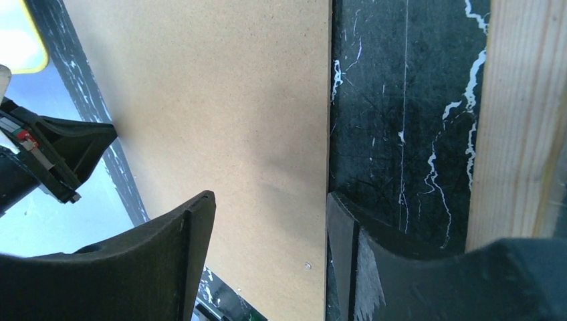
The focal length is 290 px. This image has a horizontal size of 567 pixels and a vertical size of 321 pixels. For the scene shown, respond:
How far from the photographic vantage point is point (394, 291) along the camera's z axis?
0.061m

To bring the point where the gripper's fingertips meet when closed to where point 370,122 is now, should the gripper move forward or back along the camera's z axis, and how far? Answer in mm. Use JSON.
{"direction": "back", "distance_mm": 31}

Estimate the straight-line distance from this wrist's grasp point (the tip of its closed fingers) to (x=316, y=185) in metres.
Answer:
0.027

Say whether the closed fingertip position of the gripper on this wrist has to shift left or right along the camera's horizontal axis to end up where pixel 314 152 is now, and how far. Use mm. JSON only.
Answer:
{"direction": "right", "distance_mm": 23}

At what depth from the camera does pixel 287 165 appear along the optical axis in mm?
164

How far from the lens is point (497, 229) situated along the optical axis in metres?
0.086

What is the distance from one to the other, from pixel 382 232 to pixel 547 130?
0.048m

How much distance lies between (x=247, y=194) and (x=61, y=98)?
44.9 centimetres

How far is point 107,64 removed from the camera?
0.283 m

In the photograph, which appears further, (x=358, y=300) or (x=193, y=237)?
(x=193, y=237)

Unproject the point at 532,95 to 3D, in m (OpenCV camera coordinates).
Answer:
(0.059, -0.016, 0.068)

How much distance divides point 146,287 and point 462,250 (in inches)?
4.48

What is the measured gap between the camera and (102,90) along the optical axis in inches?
12.80

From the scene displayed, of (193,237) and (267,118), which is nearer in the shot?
(193,237)

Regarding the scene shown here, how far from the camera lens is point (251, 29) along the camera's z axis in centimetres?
13.9

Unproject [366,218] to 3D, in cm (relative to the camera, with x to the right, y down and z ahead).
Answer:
(2.9, 2.0, 10.3)

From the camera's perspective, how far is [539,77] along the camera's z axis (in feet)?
0.214

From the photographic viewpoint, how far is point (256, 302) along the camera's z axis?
28.8 centimetres

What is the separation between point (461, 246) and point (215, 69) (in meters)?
0.152

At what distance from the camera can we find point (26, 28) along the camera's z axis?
0.322m

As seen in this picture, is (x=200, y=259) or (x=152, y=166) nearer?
(x=200, y=259)

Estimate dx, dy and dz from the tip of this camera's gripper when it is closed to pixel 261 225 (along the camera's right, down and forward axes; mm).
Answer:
(-9, 28, 64)

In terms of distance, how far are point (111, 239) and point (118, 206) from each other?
55.8 cm

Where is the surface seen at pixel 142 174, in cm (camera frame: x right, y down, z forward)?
(-17.8, 1.4, 36.2)

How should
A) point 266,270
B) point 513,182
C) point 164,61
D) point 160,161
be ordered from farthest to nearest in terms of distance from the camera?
point 160,161 → point 266,270 → point 164,61 → point 513,182

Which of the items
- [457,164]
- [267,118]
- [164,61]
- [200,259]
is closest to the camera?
[457,164]

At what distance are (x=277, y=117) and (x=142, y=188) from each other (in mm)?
307
